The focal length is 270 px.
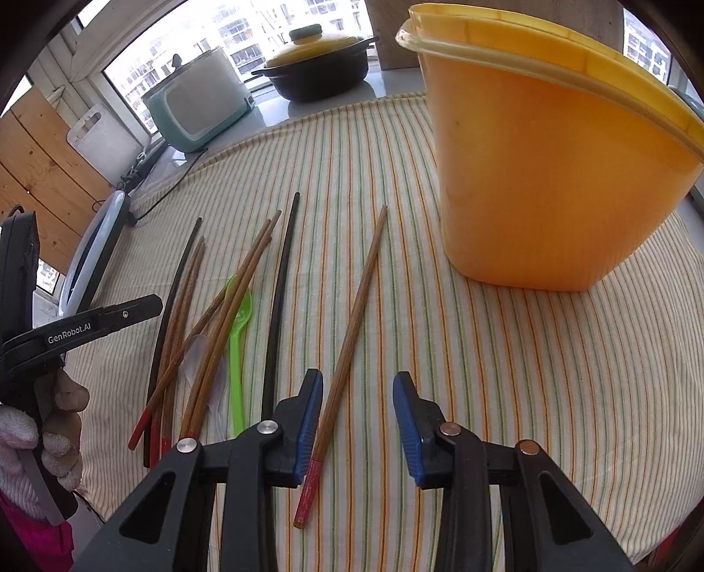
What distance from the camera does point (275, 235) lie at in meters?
0.206

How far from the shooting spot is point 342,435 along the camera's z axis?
0.138 metres

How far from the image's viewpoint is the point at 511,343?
0.136 metres

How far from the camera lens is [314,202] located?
0.691 ft

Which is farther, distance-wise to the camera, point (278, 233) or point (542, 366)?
point (278, 233)

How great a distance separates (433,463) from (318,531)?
0.359 feet

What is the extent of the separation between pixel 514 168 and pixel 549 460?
0.091m

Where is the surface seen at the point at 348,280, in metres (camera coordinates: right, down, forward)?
(-0.004, -0.017, 0.175)

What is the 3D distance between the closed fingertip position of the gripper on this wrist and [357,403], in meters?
0.023

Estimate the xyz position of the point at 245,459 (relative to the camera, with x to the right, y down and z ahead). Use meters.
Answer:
(-0.029, 0.041, 0.060)

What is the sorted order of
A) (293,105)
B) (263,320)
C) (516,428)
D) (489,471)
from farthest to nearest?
(293,105), (263,320), (516,428), (489,471)

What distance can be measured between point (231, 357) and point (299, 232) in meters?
0.106

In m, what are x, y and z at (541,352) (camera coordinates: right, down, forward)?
(0.110, 0.027, 0.130)

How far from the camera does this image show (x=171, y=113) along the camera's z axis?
0.250 m

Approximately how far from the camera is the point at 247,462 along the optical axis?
59 mm

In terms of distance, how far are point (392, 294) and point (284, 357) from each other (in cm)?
7.8

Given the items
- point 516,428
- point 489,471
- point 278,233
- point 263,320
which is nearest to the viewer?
point 489,471

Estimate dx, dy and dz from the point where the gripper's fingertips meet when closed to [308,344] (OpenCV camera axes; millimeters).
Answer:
(-29, -13, 35)

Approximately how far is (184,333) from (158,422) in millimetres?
79

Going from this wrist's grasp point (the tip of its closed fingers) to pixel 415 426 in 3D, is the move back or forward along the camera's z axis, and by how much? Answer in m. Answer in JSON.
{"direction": "back", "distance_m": 0.051}

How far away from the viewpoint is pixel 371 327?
0.160 m

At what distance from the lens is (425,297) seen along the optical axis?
159mm

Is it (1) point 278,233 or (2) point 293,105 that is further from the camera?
(2) point 293,105

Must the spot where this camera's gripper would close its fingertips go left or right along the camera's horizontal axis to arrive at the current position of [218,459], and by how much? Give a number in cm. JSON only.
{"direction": "left", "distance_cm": 4.1}

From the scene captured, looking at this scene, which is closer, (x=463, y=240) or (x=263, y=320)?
(x=463, y=240)

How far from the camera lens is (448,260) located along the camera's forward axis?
0.543 ft

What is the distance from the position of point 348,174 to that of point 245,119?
0.293 m
